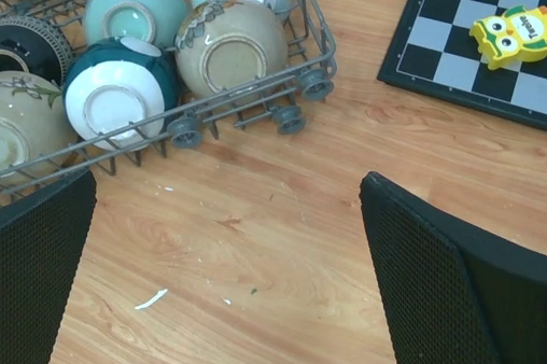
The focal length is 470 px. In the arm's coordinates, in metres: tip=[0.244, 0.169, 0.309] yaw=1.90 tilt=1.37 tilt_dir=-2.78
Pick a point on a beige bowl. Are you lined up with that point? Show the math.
Beige bowl: at (230, 39)
Going straight down, the gripper lands at: (300, 303)
Gap right in the image ≈ -0.039 m
Gap up in the image ≈ 0.204 m
Image right, in the arm's axes = (cos(yaw), sin(yaw)) = (cos(1.90), sin(1.90)) = (-0.323, 0.946)
Image up, in the arm's axes = (-sin(yaw), cos(yaw)) = (-0.946, -0.323)
Move = gap right × image right + gap up × image up = -0.039 × (-0.323, 0.946) + 0.204 × (-0.946, -0.323) = (-0.180, -0.103) m
Target = tip + move = (0.244, 0.169) + (-0.180, -0.103) = (0.064, 0.066) m
Distance to move = √((-0.180)² + (-0.103)²) = 0.207 m
Lined up (within 0.02 m)? 0.207 ≥ 0.02, so no
